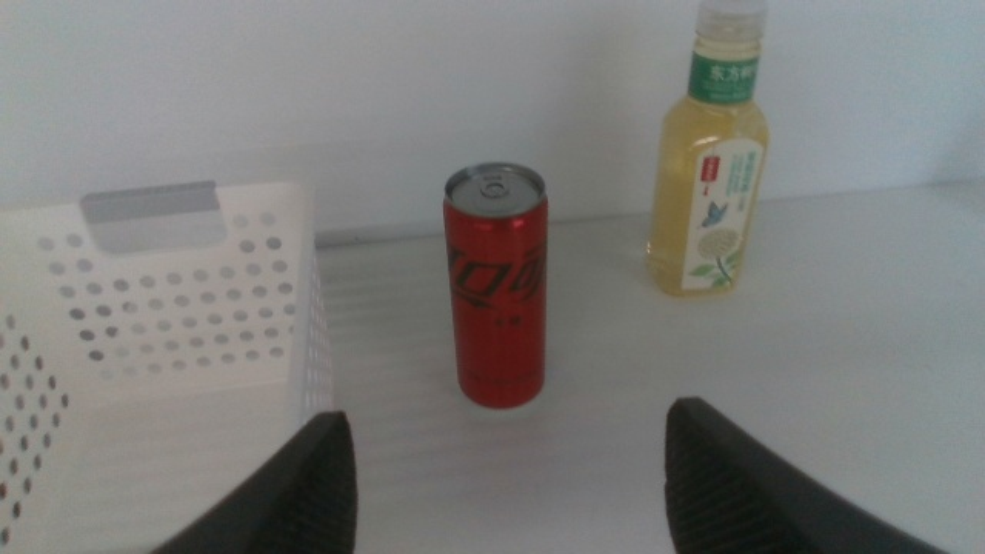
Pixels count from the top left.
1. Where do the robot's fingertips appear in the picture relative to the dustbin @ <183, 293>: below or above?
below
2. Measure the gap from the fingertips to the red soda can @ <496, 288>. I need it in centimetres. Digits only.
24
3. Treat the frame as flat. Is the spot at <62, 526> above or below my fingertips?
below
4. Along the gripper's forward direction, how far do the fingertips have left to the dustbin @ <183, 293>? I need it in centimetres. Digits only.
28
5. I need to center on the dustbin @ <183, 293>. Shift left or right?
left
